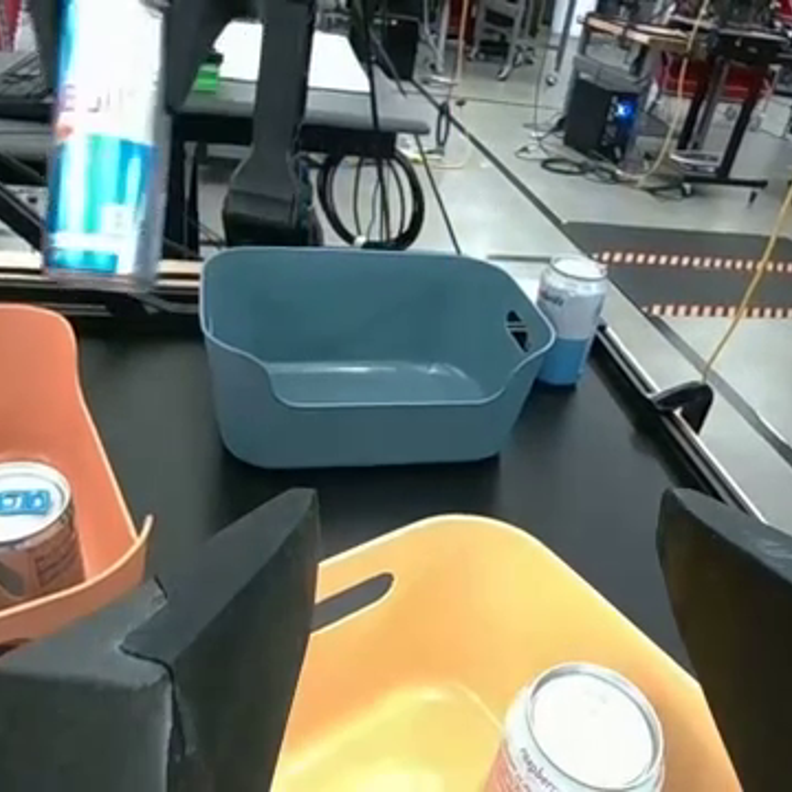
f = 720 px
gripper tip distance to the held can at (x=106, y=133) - 30 cm
